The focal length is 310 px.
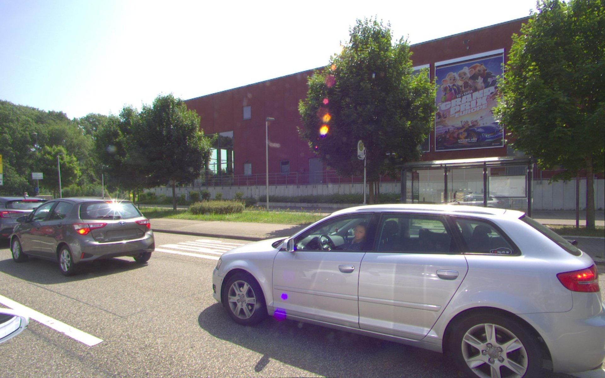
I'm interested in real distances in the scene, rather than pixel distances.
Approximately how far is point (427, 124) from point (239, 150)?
2453cm

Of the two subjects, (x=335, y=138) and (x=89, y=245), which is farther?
(x=335, y=138)

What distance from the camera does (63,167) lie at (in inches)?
1608

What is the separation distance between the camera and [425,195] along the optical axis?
21547 millimetres

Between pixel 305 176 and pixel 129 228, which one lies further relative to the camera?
pixel 305 176

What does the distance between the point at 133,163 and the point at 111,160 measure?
3.97 meters

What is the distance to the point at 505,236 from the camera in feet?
8.35

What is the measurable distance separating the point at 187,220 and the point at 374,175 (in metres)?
10.4

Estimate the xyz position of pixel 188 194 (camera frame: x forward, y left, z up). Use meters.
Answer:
(35.53, 13.18, 0.00)

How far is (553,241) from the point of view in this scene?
239cm

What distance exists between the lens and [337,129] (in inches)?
477

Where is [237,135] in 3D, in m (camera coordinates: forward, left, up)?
(33.74, 7.16, 6.20)

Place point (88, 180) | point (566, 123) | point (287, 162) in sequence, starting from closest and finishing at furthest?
point (566, 123) < point (287, 162) < point (88, 180)

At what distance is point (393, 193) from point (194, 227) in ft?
49.1

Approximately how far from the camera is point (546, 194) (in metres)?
18.5

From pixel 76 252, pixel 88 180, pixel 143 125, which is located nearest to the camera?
pixel 76 252

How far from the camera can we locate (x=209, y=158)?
23057 mm

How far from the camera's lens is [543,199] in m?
18.6

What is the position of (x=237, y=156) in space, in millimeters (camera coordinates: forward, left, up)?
(33756, 7157, 4010)

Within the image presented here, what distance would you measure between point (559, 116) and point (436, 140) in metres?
14.3

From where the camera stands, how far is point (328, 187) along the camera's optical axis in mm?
26092

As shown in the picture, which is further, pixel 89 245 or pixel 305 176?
pixel 305 176

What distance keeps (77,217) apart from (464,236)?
684 cm
